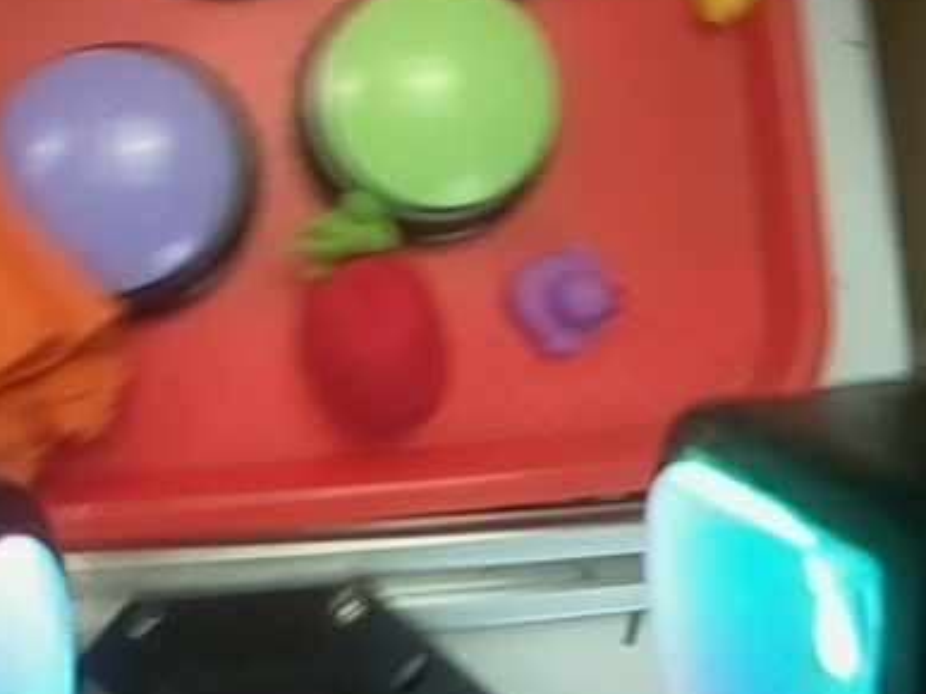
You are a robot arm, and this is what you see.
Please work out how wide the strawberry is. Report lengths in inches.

1.5 inches

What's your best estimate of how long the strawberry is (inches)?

2.7 inches

